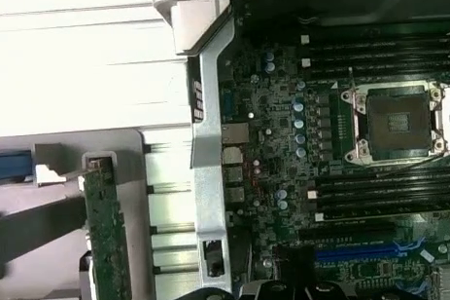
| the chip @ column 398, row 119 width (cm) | 5.7 |
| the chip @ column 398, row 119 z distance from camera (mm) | 352 |
